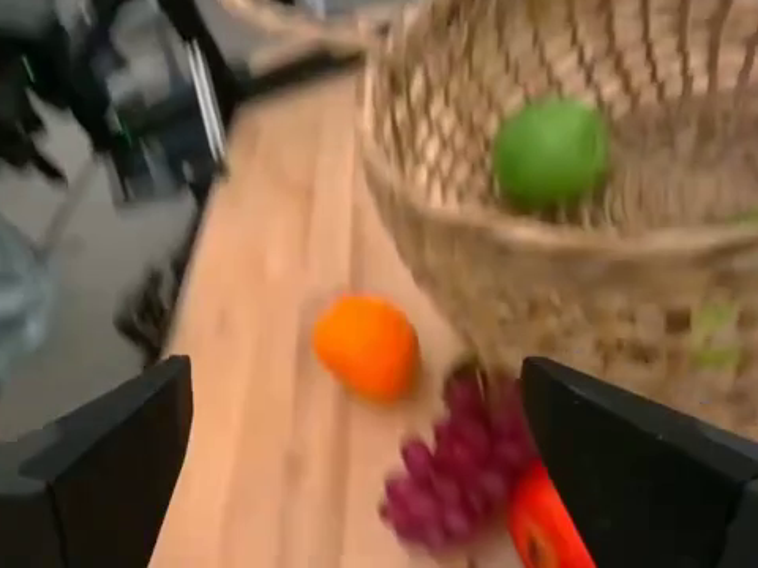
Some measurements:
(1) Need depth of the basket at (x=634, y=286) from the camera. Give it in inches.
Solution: approximately 6.3 in
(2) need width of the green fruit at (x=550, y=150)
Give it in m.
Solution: approximately 0.084 m
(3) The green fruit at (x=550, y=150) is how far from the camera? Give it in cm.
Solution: approximately 35.4 cm
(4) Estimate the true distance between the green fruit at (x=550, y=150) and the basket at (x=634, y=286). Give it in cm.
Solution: approximately 22.4 cm
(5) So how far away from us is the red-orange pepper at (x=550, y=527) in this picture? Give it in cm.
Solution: approximately 23.5 cm
